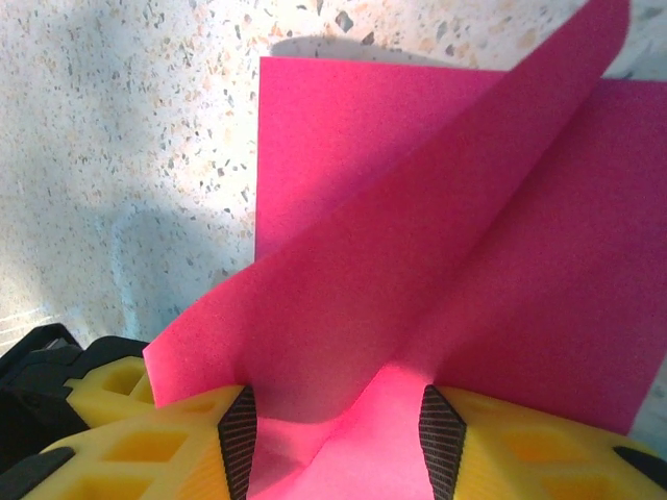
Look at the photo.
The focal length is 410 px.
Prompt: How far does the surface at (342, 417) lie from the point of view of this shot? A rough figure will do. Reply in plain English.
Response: I'd estimate 10cm.

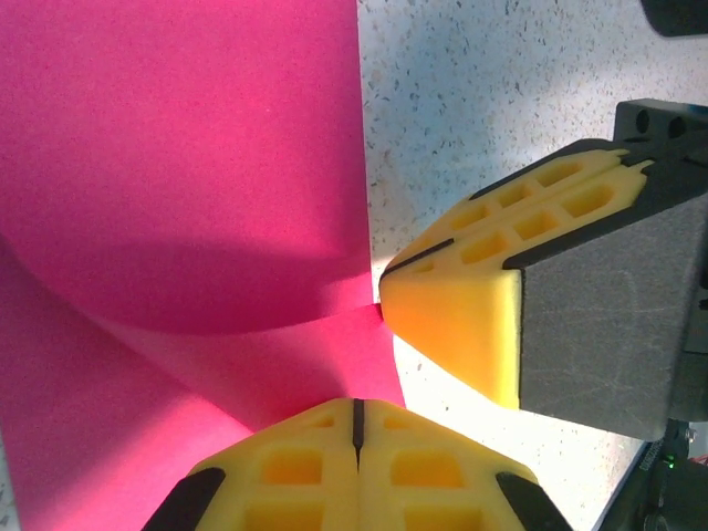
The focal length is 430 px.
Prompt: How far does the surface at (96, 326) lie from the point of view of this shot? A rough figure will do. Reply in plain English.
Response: I'd estimate 9cm.

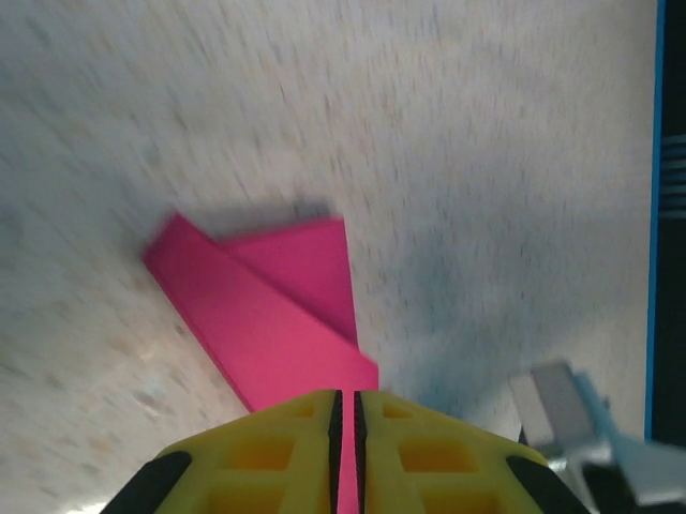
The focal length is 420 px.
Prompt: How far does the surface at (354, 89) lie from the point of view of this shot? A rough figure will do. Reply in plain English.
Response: I'd estimate 18cm.

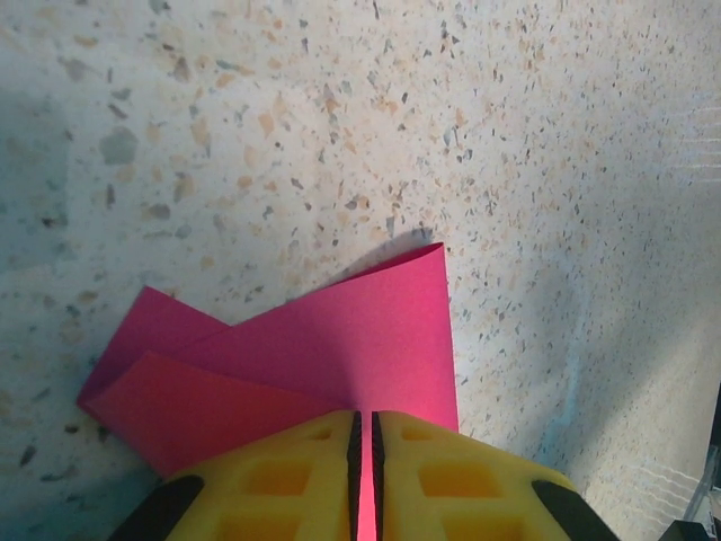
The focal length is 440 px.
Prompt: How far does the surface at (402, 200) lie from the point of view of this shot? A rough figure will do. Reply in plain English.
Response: I'd estimate 10cm.

